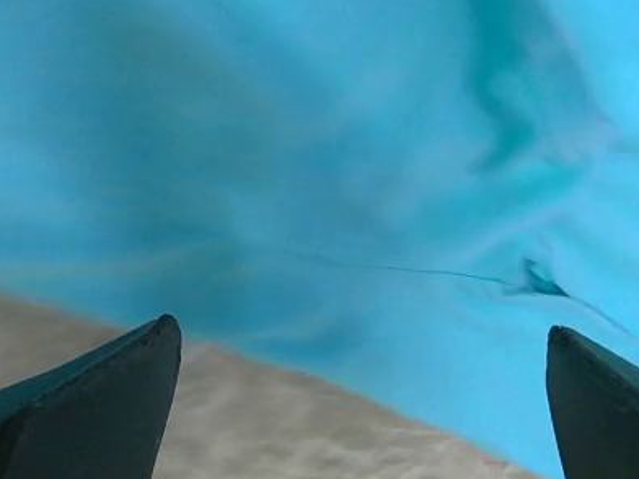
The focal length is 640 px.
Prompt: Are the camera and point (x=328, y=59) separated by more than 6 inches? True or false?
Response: true

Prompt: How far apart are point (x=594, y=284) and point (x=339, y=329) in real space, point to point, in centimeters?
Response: 13.2 centimeters

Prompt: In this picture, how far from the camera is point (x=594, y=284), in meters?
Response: 0.298 meters

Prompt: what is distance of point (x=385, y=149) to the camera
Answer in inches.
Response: 9.0 inches

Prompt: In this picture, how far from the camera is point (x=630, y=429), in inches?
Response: 3.6 inches

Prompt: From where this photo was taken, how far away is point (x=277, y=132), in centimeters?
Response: 21.2 centimeters

